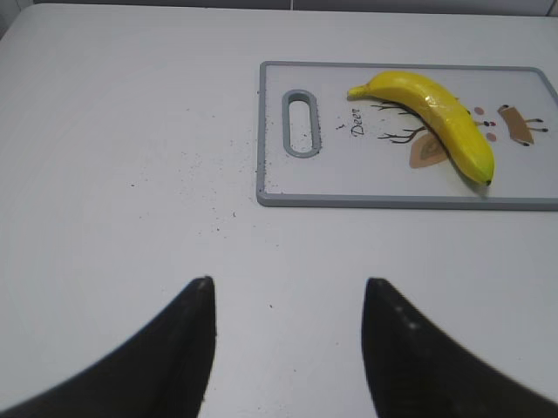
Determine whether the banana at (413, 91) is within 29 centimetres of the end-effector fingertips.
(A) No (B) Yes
A
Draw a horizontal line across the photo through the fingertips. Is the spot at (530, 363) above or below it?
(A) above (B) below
B
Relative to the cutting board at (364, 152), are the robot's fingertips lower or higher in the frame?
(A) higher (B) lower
B
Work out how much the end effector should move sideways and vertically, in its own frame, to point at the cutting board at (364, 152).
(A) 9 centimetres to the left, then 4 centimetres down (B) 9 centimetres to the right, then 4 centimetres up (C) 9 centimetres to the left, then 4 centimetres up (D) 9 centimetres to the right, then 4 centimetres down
D
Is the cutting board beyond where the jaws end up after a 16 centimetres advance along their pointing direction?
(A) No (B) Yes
B
